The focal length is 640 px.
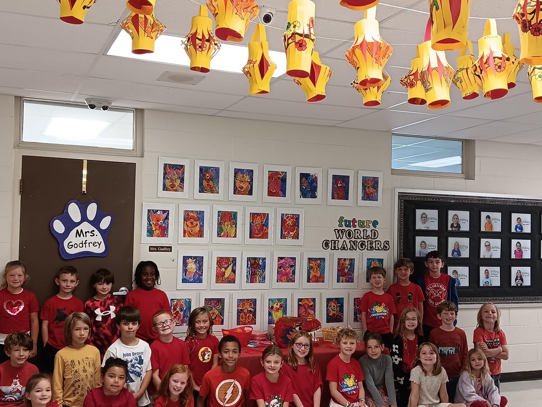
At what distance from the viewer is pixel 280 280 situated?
6011mm

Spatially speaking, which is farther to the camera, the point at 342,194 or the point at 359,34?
the point at 342,194

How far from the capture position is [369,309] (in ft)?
19.9

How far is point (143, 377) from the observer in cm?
453

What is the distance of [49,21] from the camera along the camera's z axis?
3302 mm

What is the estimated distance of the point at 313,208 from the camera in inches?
243

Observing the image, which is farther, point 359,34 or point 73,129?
point 73,129

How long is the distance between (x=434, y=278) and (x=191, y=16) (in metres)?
4.08

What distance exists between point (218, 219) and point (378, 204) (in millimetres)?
1700

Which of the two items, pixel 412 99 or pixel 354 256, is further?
pixel 354 256

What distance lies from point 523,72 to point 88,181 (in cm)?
344

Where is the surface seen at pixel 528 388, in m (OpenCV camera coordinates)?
(2.62, 1.89, 6.47)

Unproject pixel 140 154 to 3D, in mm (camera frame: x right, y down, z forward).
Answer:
(-1141, -428, 5558)

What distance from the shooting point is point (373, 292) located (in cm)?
618

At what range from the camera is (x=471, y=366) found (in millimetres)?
5650

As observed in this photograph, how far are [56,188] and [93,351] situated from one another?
1458mm

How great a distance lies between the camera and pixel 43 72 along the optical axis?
4.33m

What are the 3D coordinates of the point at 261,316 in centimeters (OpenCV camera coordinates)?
(-9, 105, 591)

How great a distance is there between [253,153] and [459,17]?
15.3 feet

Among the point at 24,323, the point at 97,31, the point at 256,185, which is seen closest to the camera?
the point at 97,31

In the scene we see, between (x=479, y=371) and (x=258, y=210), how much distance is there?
2.45m

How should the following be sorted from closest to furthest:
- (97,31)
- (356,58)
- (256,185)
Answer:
(356,58)
(97,31)
(256,185)

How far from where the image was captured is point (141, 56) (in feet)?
13.0
